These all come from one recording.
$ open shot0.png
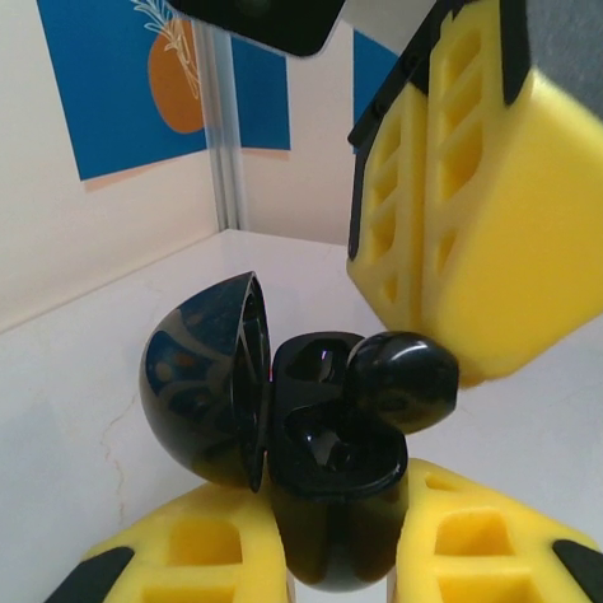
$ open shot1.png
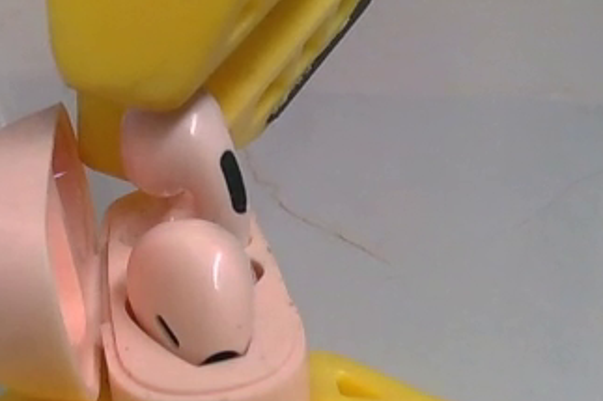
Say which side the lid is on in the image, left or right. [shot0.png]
left
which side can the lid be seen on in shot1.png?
left
